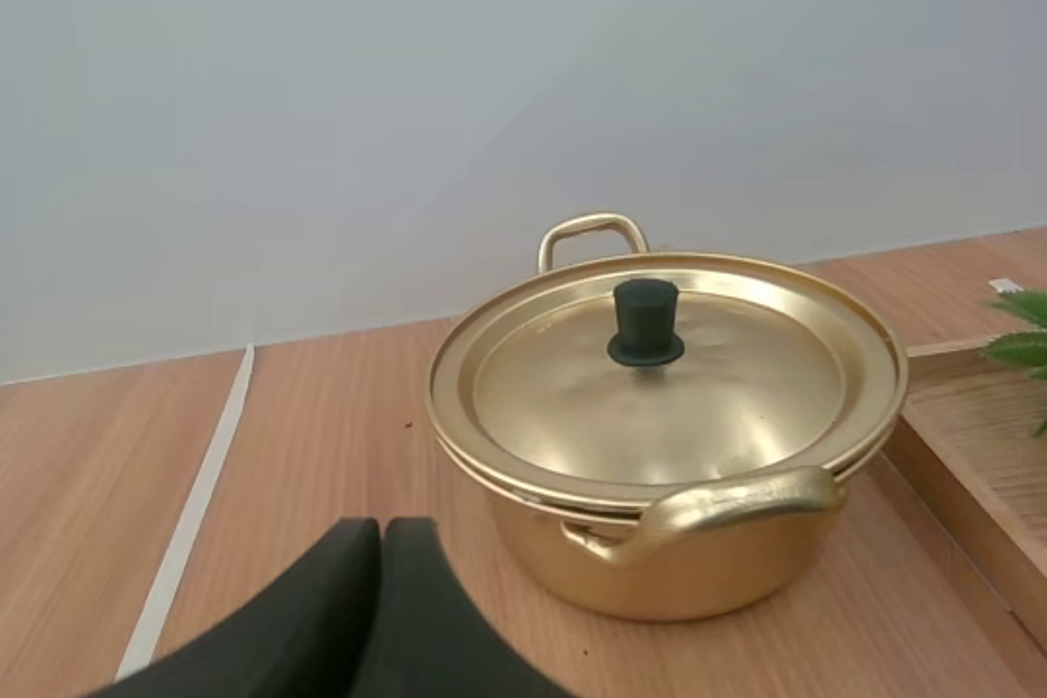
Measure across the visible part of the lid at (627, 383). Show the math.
Physical size ≈ 16.8 cm
Edges: (434, 421), (891, 332)
Size in the image = √((891 - 434)² + (421 - 332)²) = 466 px
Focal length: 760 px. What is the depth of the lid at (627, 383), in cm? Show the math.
Distance = focal length · physical size / size in the image = 760 · 16.8 / 466 = 27.4 cm
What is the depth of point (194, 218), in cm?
45.5
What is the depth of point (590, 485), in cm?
23.3
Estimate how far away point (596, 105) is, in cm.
43.0
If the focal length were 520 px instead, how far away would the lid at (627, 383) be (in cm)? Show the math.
Distance = focal length · physical size / size in the image = 520 · 16.8 / 466 = 18.7 cm
